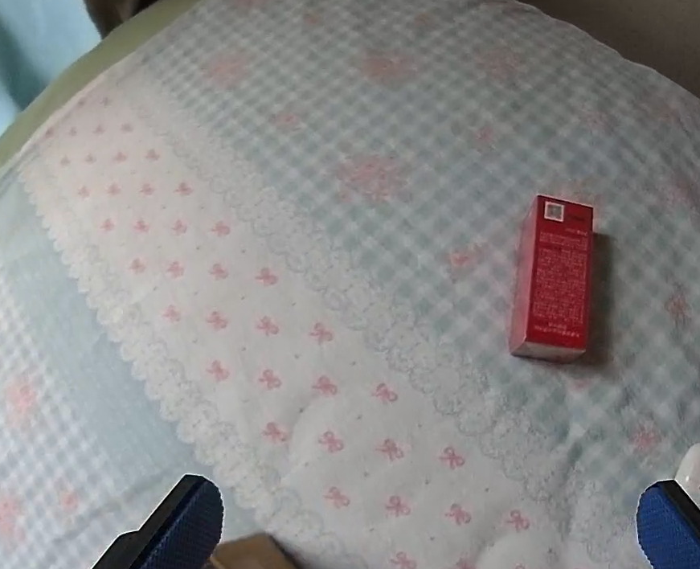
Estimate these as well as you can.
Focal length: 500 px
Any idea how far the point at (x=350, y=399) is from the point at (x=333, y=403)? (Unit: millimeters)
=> about 12 millimeters
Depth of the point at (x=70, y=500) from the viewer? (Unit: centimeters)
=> about 32.3 centimeters
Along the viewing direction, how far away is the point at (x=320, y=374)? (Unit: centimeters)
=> about 33.0 centimeters
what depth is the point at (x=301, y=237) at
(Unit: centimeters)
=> about 36.8 centimeters
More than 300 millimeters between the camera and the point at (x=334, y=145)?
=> yes
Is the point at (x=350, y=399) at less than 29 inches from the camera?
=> yes
